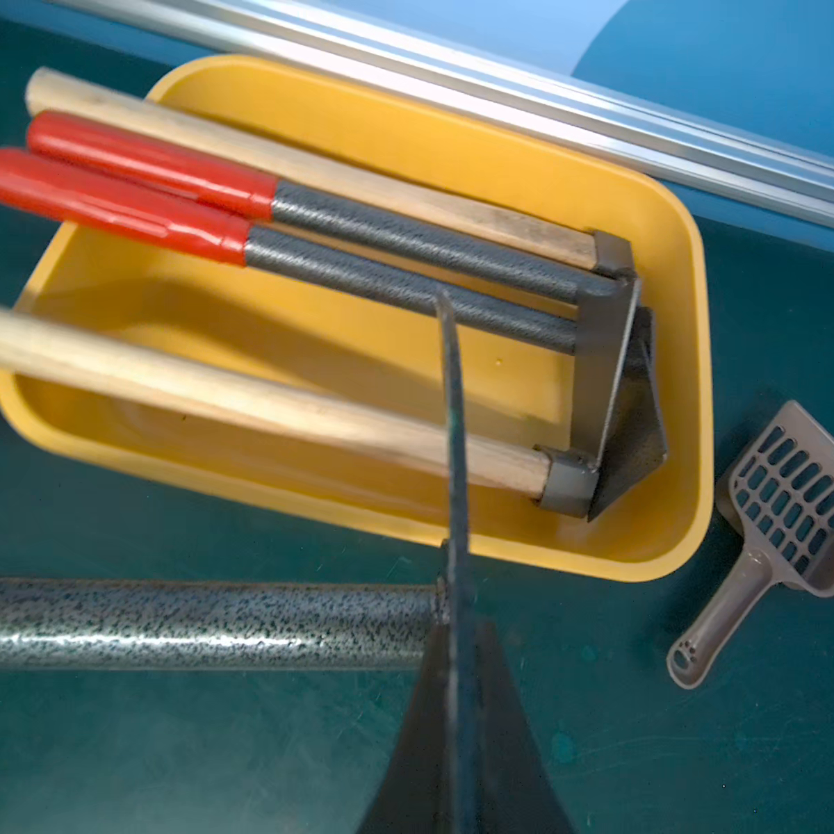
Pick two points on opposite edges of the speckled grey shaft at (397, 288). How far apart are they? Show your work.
Actual span ≈ 20.1 cm
Edges: (246, 243), (574, 341)
Span in pixels = √((574 - 246)² + (341 - 243)²) = 342 px
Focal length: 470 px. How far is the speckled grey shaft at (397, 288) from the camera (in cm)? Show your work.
Distance from the camera = focal length · actual span / span in pixels = 470 · 20.1 / 342 = 27.6 cm
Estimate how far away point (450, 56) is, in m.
0.323
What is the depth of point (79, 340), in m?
0.207
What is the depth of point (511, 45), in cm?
32.2
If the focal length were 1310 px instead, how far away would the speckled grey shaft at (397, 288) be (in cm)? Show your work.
Distance from the camera = focal length · actual span / span in pixels = 1310 · 20.1 / 342 = 77.0 cm
